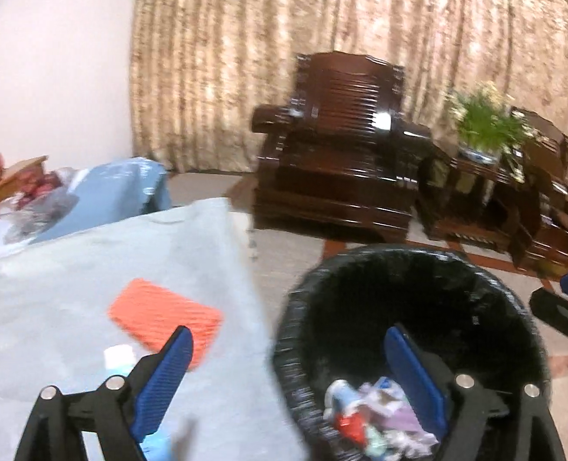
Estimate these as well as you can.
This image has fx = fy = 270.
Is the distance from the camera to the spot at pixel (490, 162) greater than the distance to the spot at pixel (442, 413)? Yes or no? Yes.
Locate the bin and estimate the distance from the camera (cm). (506, 300), 26.2 cm
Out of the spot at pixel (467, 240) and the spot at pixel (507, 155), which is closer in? The spot at pixel (507, 155).
